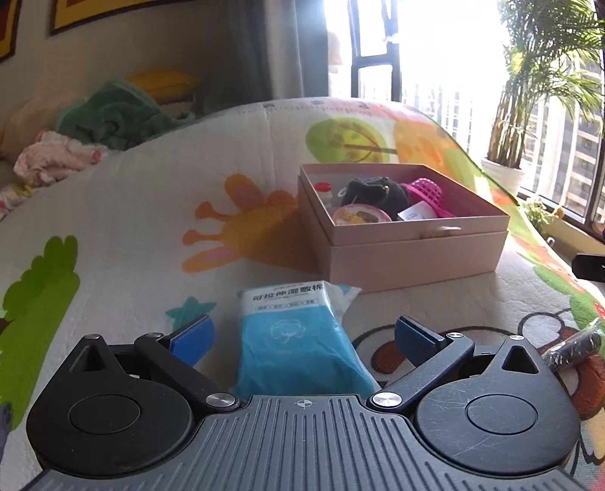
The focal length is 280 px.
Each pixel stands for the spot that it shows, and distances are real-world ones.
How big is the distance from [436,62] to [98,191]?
2667mm

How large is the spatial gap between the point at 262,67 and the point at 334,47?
824 millimetres

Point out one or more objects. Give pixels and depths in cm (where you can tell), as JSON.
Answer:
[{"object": "small red-capped jar", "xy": [323, 190]}, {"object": "cartoon-printed play mat", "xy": [125, 226], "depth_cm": 33.1}, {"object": "dark wrapped cylinder", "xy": [574, 349]}, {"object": "white card", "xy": [414, 213], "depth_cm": 29.7}, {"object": "pale pink cardboard box", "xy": [411, 260], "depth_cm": 23.8}, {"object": "pink plastic mesh scoop", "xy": [423, 192]}]

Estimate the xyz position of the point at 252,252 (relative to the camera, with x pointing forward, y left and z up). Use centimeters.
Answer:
(31.7, 5.7, -0.3)

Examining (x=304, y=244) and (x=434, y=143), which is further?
(x=434, y=143)

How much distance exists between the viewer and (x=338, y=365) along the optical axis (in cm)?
13.0

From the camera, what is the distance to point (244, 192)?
396 mm

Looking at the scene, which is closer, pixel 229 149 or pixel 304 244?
pixel 304 244

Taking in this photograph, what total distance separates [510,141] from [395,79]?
4.862 feet

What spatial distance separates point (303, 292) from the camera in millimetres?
178

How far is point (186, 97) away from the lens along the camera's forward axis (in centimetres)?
87.1

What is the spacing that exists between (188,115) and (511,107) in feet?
5.603

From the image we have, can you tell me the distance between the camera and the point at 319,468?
0.041 m

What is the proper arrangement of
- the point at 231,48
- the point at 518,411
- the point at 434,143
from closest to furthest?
the point at 518,411
the point at 434,143
the point at 231,48

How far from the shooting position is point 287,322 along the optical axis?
15.5 cm

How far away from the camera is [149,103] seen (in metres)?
0.760

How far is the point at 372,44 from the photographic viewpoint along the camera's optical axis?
2381mm

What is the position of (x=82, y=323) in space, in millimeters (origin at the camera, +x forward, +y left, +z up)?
(208, 217, -72)
